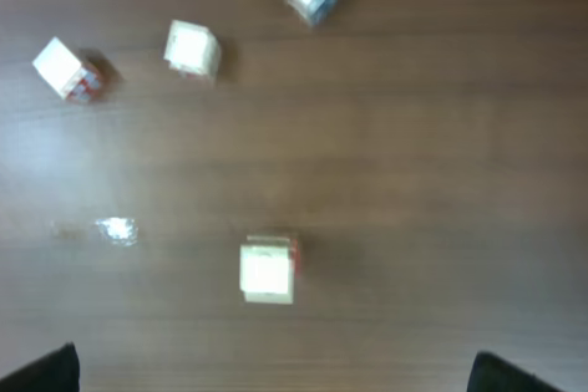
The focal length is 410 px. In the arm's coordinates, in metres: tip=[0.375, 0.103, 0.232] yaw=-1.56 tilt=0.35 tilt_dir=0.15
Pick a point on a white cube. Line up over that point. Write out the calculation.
White cube: at (193, 51)
Spot straight below the gripper: (288, 258)
Gap right in the image ≈ -0.074 m
Gap up in the image ≈ 0.149 m
Image right, in the arm's axes = (cos(yaw), sin(yaw)) = (cos(-1.56), sin(-1.56)) = (0.011, -1.000)
Image up, in the arm's axes = (-sin(yaw), cos(yaw)) = (1.000, 0.011)
Move = gap right * image right + gap up * image up = -0.074 * (0.011, -1.000) + 0.149 * (1.000, 0.011) = (0.148, 0.076) m
Goal = tip + move = (0.375, 0.103) + (0.148, 0.076) = (0.523, 0.179) m
Distance to move = sqrt(0.148^2 + 0.076^2) = 0.166 m
Already lined up (within 0.02 m)? 0.166 >= 0.02, so no
